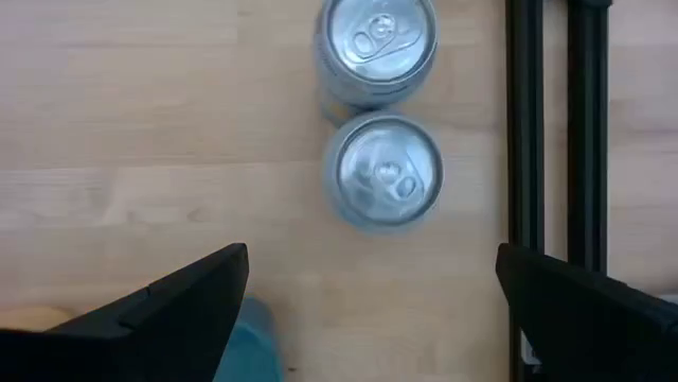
| the silver can near <382, 178> forward separation from the jaw tips along the tool axis | 6.3 cm |
| planar end effector move to the silver can near <382, 178> | Right: 1.0 cm, up: 0.4 cm |
